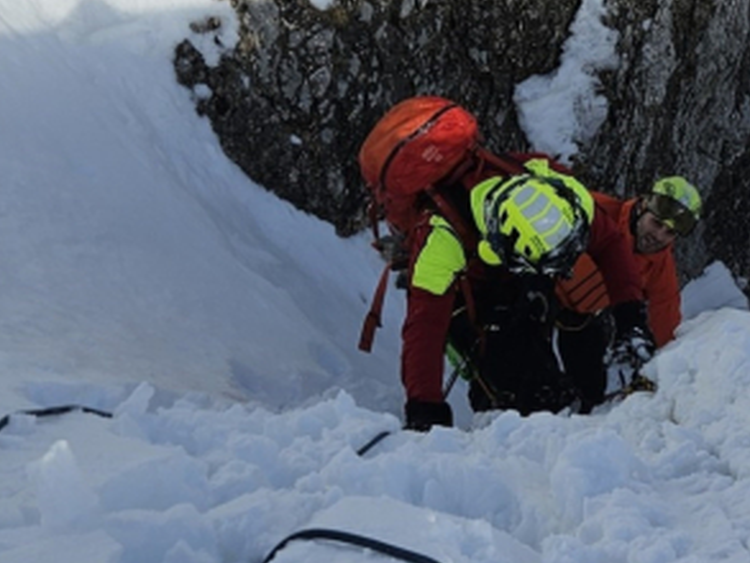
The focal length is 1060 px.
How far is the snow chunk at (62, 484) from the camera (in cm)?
271.5
